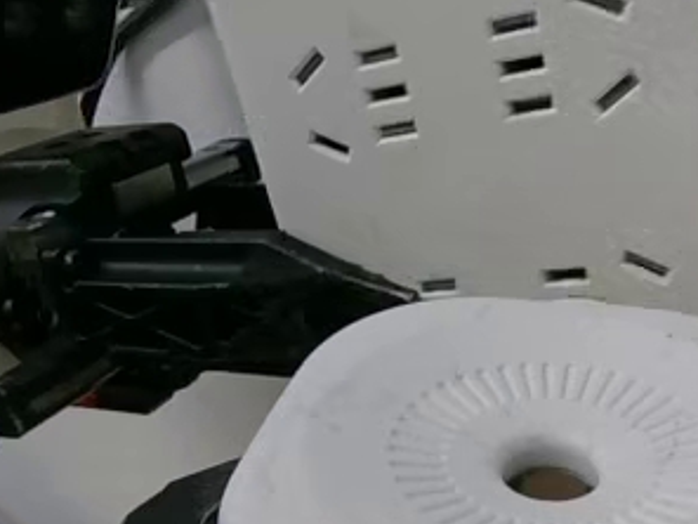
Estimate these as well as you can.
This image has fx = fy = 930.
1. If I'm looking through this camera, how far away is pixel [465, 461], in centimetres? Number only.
8.3
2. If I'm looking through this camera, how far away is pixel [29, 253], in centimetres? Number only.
20.1
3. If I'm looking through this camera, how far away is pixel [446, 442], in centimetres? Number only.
8.5
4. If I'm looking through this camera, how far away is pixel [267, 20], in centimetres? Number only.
16.8
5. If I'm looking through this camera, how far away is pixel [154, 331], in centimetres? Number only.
19.0
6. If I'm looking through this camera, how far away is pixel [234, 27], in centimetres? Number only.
17.2
